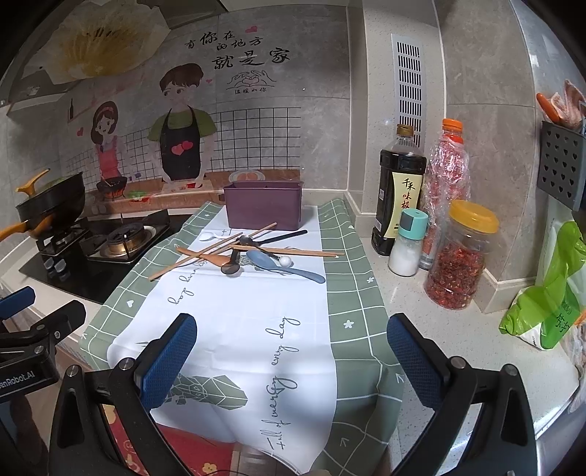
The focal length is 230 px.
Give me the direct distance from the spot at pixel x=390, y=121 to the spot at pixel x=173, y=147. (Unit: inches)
Approx. 25.8 in
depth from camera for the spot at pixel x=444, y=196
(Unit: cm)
Approx. 31.3 cm
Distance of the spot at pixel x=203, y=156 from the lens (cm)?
Approx. 64.3 cm
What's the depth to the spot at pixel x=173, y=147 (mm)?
Approx. 627 mm
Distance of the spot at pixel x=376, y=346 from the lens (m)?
Approx. 0.243 m
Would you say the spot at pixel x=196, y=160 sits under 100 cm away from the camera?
Yep
